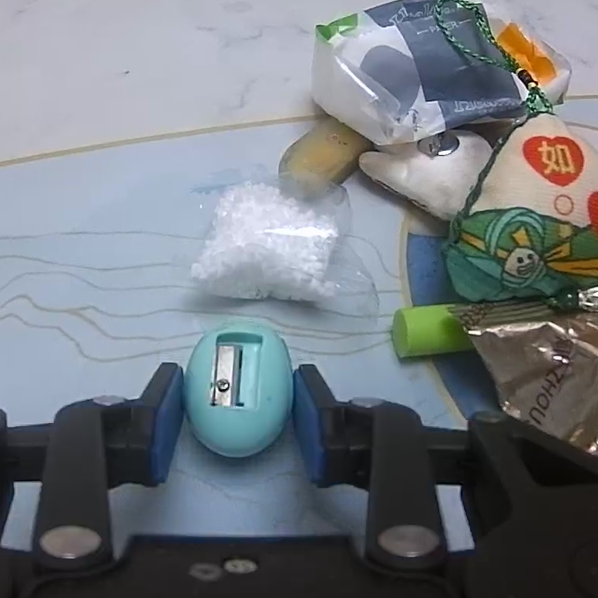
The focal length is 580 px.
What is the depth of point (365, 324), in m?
0.200
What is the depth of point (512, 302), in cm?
17.4
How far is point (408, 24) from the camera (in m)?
0.232
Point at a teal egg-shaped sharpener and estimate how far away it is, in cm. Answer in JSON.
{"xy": [239, 372], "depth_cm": 15.4}
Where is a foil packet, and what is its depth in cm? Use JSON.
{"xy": [572, 372], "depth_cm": 14.6}
